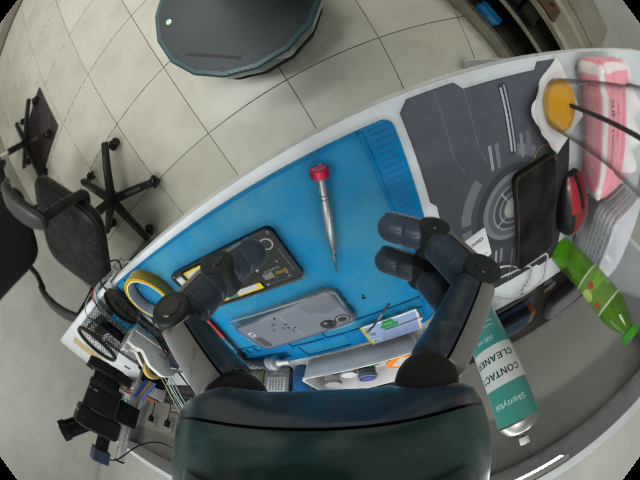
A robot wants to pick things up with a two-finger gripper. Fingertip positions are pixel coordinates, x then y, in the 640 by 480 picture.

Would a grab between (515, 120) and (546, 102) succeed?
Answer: No

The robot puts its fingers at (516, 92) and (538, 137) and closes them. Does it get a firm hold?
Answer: Yes

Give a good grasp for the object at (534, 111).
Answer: [[525, 87], [537, 131]]

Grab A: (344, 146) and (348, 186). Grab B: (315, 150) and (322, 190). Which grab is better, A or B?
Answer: B

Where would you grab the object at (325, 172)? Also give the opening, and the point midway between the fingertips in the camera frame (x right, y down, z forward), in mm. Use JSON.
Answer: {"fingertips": [[316, 152], [321, 188]], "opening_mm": 32, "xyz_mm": [0, -56, 185]}

